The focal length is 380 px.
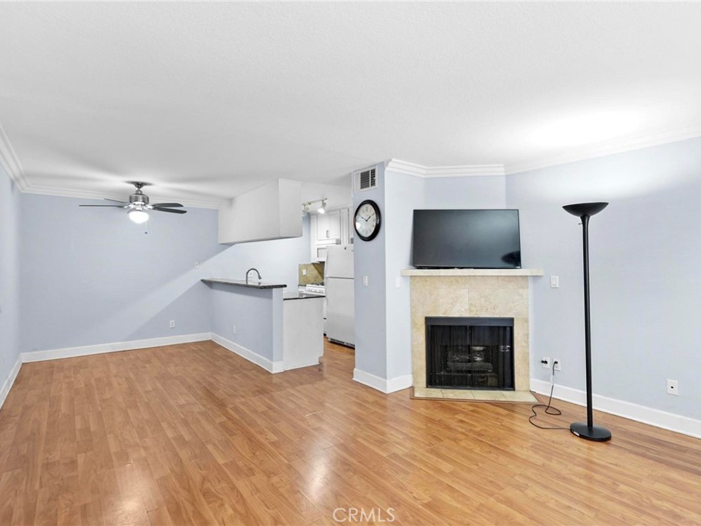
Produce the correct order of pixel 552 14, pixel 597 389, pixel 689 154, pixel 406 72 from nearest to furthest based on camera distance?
pixel 552 14 → pixel 406 72 → pixel 689 154 → pixel 597 389

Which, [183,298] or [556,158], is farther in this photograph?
[183,298]

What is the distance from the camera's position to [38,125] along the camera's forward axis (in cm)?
297

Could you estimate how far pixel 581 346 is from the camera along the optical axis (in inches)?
141

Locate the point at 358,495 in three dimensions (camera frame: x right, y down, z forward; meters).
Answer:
(0.05, 1.35, 2.22)

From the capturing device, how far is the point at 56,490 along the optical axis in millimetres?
2301

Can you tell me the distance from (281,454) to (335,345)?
370 centimetres

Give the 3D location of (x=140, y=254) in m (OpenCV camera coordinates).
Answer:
(-3.32, -0.13, 6.10)

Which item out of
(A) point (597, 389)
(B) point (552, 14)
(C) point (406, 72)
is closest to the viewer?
(B) point (552, 14)

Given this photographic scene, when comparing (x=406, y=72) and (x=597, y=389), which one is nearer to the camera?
(x=406, y=72)

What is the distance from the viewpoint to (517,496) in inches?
86.4

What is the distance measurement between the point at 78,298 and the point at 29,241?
97 cm

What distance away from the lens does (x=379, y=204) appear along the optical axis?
13.4ft

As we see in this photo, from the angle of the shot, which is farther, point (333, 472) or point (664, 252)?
point (664, 252)

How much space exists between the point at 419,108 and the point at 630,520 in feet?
8.84

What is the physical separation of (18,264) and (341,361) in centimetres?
435

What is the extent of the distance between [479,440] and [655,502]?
1.06m

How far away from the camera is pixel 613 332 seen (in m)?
3.36

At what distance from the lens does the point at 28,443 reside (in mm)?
2907

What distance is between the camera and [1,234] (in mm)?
3839

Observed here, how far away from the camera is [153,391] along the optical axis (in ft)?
13.3

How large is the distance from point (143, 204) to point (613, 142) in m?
5.42

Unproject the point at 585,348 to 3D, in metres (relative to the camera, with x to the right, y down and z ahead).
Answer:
(1.95, 0.71, 3.14)
